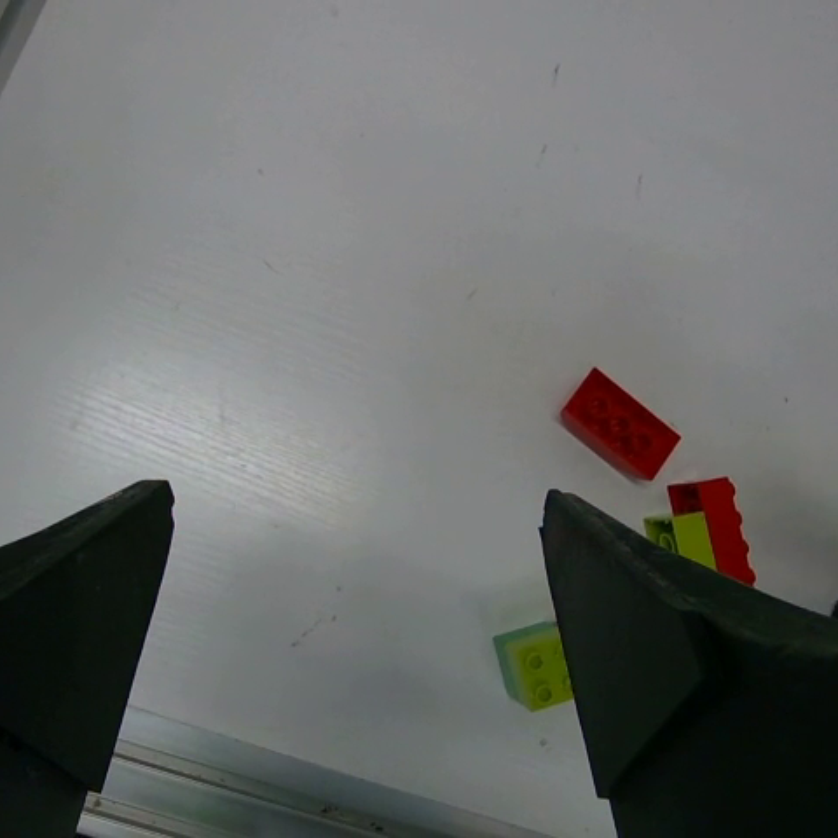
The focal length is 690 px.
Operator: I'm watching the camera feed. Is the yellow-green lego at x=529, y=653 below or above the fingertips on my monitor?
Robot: below
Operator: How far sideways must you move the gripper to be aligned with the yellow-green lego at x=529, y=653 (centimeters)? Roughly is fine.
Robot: right by 8 centimeters
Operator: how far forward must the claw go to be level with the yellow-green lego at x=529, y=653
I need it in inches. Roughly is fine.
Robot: 2 inches
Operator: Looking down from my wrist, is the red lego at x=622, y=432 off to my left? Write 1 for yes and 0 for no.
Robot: 0
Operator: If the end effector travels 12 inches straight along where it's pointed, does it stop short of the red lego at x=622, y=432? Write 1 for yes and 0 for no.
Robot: 0
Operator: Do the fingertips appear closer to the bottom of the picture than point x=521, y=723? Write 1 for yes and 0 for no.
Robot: 0
